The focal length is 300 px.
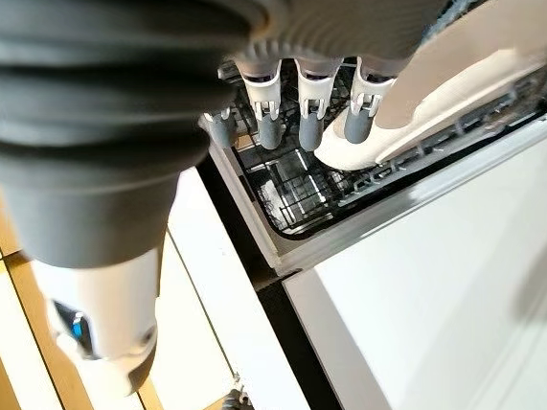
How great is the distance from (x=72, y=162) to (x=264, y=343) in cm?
21.3

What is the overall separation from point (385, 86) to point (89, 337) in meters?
0.126

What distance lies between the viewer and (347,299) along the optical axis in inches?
10.57

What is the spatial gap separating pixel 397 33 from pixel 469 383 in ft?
1.075

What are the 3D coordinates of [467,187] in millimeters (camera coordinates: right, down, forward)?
(202, -18, 325)

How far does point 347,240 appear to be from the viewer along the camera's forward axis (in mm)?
315

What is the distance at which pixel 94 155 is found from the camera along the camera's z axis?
50 mm

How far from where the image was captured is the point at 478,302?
11.72 inches

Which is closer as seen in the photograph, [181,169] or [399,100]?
[181,169]

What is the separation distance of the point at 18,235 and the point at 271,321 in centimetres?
21.5

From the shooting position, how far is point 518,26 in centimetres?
12.5

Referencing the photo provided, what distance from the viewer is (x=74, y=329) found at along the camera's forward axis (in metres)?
0.081

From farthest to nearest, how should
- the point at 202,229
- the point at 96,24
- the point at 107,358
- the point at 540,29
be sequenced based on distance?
1. the point at 202,229
2. the point at 540,29
3. the point at 107,358
4. the point at 96,24

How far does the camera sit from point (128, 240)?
0.064 metres

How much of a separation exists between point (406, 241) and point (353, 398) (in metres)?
0.148

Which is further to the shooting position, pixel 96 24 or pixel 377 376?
pixel 377 376

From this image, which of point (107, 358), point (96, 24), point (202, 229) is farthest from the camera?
point (202, 229)

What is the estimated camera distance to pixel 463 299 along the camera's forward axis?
0.294 meters

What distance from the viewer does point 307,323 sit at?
25.5cm

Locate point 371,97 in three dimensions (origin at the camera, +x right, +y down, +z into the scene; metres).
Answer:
(0.038, -0.042, 0.122)

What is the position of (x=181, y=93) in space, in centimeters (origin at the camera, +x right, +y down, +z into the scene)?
(-1.6, -1.9, 5.4)

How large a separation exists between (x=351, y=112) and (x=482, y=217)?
0.861 feet

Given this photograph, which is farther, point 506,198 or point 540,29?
point 506,198
